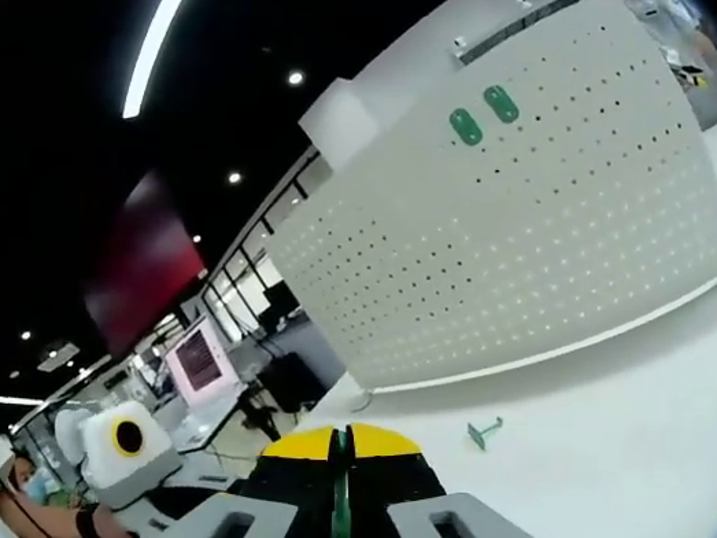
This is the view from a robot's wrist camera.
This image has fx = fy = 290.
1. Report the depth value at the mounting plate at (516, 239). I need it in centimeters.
30.6 cm
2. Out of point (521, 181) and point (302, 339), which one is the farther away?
point (302, 339)
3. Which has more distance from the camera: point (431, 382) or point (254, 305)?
point (254, 305)
